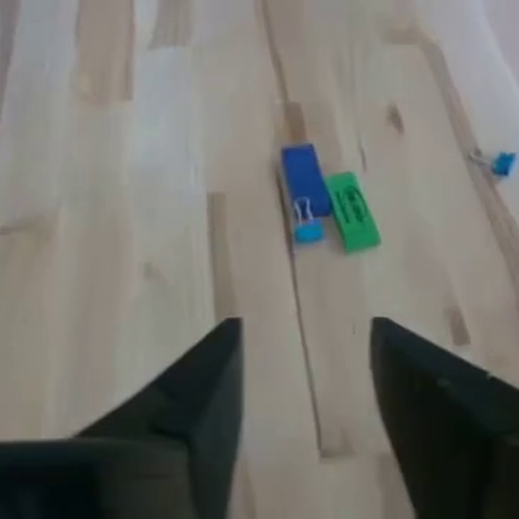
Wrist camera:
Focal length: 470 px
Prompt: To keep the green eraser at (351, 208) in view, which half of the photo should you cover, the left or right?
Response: Left.

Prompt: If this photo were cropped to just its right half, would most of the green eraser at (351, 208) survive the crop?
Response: Yes.

